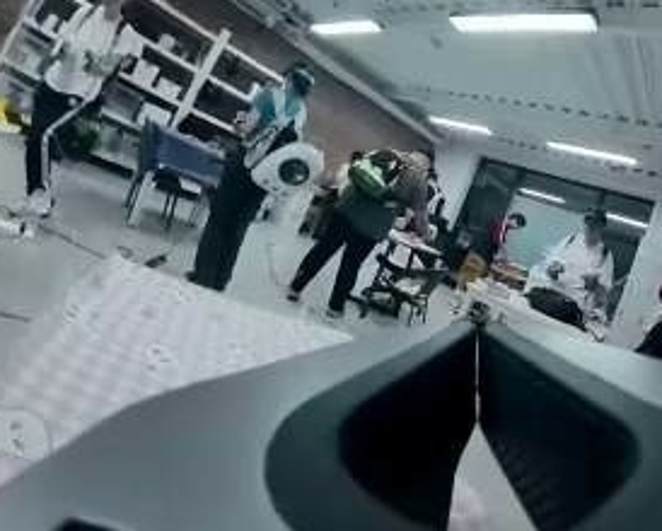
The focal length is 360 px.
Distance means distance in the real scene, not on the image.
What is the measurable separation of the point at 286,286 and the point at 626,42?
11.467 feet

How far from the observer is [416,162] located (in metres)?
2.570

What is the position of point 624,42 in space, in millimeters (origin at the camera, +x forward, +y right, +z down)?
(1749, 2137, -1607)

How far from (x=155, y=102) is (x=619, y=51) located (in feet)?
15.587

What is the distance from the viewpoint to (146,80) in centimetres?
375.0

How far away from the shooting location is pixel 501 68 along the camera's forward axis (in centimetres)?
321.1

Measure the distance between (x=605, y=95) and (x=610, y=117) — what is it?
0.515m

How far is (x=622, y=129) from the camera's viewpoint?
2.878 m

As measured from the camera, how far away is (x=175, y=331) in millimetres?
773

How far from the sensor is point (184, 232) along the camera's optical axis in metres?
3.392

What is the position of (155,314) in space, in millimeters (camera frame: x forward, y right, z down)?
(795, -355, 110)

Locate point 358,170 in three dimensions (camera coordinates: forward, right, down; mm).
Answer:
(2609, 179, -675)

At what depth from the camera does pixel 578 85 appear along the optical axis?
106.70 inches

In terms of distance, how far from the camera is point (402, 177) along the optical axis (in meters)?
2.574

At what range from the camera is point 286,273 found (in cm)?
367.3
